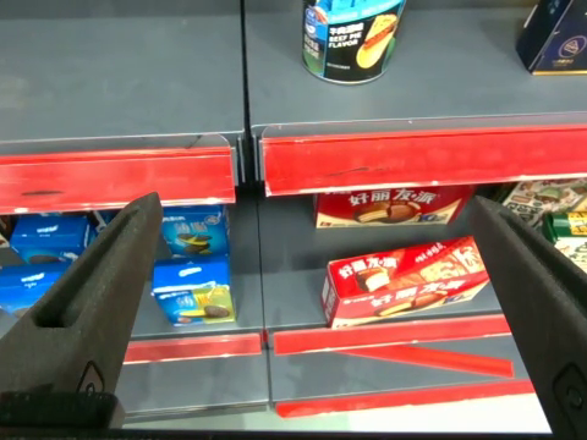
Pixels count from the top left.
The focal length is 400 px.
From this vantage point, how far off is point column 312, row 401? Roughly is fine.
Its depth is about 92 cm.
From this vantage point, how far off is point column 284, row 280? Roughly is fine.
Its depth is about 64 cm.
From this vantage point, how far off is point column 76, row 93? Roughly is fine.
Its depth is about 28 cm.
From this vantage point, how far off is point column 199, row 389? Roughly is fine.
Its depth is about 89 cm.
